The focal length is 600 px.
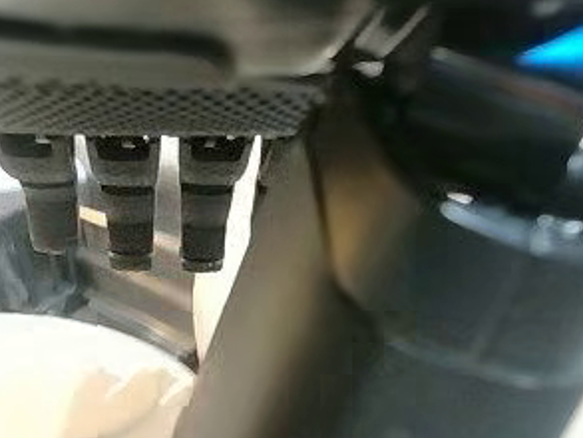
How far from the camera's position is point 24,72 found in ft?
0.208

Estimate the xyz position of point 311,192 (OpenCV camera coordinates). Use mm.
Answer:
(2, -2, 61)

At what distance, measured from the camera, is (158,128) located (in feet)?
0.277

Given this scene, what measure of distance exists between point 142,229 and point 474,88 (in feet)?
0.359

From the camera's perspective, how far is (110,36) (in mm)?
55

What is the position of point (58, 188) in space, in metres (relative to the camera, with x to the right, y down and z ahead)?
(-0.053, -0.007, 0.133)

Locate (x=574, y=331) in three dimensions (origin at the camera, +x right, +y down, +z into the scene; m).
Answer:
(0.025, 0.011, 0.059)

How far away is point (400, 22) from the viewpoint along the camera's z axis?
58 millimetres

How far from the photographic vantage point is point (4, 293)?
0.361m

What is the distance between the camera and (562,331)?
5.9 centimetres

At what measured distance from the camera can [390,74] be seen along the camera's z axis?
0.059m

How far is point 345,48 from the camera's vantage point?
0.060 m

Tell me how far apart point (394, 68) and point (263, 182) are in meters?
0.042

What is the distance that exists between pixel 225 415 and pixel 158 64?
1.54 inches

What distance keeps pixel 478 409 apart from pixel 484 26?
3.4cm

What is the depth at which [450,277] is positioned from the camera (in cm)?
5.5

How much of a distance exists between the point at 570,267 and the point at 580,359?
1.1 centimetres
